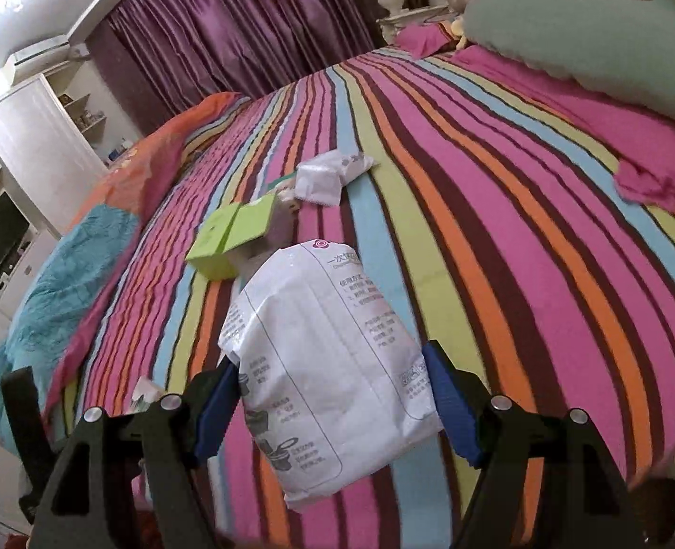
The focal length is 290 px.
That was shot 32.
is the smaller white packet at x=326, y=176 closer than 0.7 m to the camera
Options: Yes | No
Yes
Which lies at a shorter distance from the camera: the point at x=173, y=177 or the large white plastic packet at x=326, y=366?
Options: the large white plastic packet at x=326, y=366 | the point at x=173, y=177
the large white plastic packet at x=326, y=366
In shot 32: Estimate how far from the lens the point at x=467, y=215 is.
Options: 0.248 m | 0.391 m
0.248 m
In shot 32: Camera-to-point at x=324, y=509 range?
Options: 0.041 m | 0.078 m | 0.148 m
0.148 m
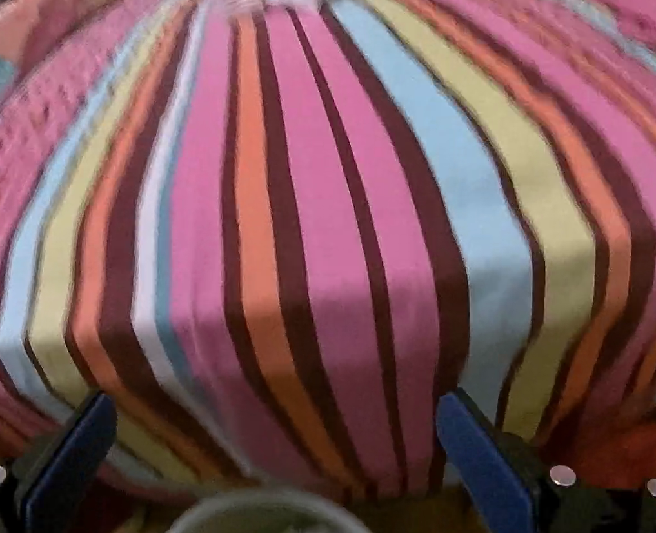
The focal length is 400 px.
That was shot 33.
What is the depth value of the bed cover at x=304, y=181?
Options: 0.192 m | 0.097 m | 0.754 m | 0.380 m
0.192 m
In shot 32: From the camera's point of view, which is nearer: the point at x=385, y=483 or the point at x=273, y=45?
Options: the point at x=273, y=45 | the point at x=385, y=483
the point at x=385, y=483
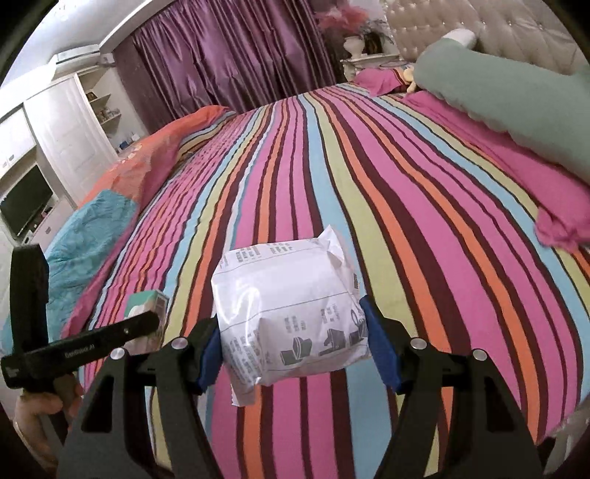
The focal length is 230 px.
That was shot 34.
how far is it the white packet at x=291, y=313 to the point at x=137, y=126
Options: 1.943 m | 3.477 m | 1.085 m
3.477 m
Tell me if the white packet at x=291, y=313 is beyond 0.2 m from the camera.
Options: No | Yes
No
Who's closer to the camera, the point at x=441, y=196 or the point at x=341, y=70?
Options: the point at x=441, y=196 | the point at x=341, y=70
the point at x=441, y=196
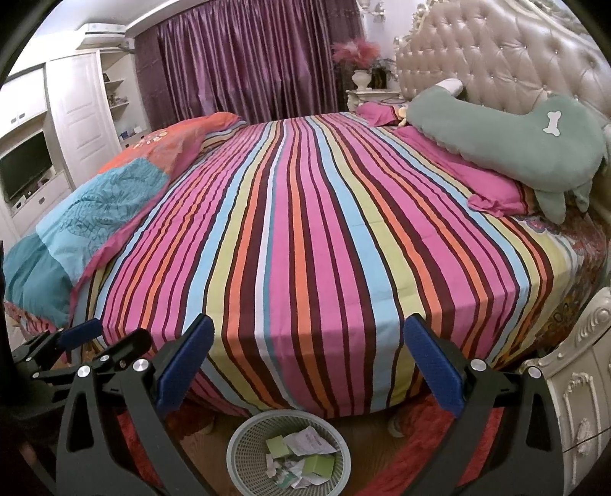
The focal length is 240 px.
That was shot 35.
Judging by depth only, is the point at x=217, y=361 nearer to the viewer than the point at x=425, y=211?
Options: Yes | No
Yes
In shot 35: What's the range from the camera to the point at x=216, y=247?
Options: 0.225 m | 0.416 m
0.416 m
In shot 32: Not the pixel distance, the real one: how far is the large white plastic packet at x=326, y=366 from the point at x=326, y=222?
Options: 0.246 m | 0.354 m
0.246 m
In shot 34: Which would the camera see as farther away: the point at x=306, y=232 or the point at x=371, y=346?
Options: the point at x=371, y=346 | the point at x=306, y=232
the point at x=306, y=232
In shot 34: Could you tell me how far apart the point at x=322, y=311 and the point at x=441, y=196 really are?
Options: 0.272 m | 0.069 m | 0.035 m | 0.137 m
0.272 m
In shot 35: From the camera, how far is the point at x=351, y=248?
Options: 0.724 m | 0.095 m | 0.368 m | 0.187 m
0.368 m
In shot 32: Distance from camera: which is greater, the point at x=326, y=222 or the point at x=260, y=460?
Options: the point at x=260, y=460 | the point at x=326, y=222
the point at x=326, y=222
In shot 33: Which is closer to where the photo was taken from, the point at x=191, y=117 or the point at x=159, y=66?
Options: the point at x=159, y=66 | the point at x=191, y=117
the point at x=191, y=117
